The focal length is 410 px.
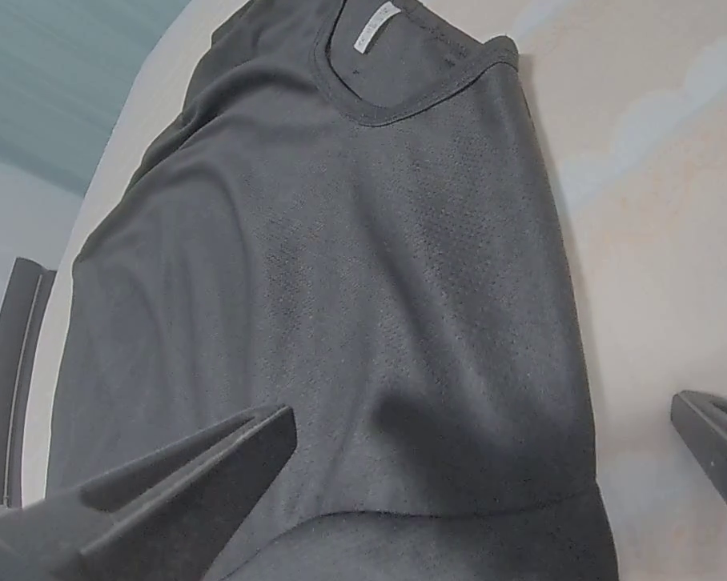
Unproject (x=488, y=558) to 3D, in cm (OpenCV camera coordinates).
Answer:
(2.5, 6.3, 8.6)

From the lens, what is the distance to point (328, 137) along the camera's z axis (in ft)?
0.622

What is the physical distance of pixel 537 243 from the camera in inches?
3.82

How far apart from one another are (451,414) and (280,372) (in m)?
0.081

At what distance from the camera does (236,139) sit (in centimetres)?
27.1

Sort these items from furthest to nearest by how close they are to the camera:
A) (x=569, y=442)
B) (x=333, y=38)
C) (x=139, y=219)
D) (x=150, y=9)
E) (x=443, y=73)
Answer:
(x=150, y=9)
(x=139, y=219)
(x=333, y=38)
(x=443, y=73)
(x=569, y=442)

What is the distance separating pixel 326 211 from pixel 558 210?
97 millimetres

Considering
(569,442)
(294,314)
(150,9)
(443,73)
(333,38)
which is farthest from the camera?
(150,9)

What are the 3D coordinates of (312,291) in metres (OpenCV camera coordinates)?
(-0.019, 0.001, 0.162)

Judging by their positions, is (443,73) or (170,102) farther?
(170,102)

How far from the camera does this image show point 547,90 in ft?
0.374

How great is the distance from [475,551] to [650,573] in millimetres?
39

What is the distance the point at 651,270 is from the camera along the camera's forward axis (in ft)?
0.268

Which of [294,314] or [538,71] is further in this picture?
[294,314]

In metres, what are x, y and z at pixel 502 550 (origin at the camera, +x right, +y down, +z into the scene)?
(0.028, 0.060, 0.085)

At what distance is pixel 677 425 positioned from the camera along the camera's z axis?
7.0 centimetres

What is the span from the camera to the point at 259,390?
172 mm

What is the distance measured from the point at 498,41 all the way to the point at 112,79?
218.4 centimetres

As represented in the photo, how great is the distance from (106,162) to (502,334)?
3.467 ft

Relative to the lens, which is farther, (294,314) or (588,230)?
(294,314)

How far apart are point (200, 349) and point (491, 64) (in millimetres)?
197

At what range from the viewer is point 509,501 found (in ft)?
0.284

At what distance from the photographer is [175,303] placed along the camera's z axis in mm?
268
